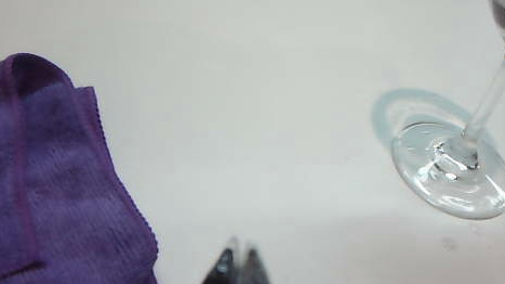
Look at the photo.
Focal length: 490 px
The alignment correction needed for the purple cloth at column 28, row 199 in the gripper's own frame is 0.10 m left and 0.07 m down.
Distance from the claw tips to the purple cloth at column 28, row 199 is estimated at 0.16 m.
